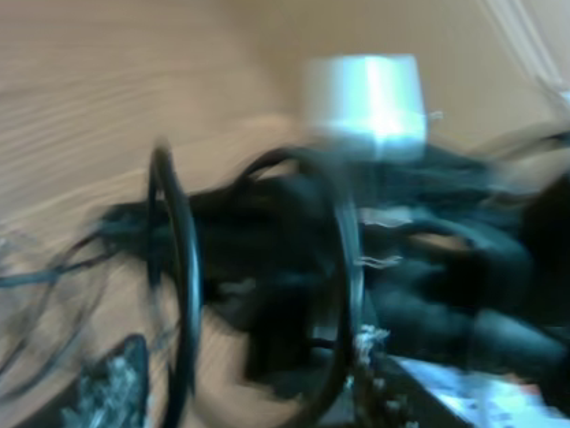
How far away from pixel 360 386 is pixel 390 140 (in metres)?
0.071

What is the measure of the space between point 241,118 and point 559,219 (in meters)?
0.675

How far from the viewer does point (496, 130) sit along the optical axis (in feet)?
2.787

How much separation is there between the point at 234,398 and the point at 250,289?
36.3 centimetres

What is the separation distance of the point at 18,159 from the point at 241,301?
329mm

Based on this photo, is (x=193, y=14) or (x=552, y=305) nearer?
(x=552, y=305)

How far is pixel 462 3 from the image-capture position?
2.603 feet

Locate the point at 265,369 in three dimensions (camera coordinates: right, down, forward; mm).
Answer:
(-8, 65, 186)

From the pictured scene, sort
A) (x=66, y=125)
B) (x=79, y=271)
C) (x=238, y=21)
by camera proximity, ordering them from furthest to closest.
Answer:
(x=238, y=21) → (x=66, y=125) → (x=79, y=271)

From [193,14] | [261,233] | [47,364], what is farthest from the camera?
[193,14]

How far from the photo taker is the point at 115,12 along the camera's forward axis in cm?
62.4

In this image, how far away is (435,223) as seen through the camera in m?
0.178

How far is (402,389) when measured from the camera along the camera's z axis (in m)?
0.073

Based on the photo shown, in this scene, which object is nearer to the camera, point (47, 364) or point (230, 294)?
point (230, 294)

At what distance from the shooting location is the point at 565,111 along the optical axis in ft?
2.630

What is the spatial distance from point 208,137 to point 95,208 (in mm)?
267

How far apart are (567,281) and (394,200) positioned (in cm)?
7.4

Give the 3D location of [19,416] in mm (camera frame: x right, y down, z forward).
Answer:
(-194, 148, 314)

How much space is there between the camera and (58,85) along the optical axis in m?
0.477

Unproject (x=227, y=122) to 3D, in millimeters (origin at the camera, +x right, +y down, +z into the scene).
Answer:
(-98, -155, 743)

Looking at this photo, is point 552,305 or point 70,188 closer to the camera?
point 552,305

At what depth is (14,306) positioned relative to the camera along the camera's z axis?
1.124ft

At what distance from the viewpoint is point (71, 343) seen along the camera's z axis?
36.8 cm
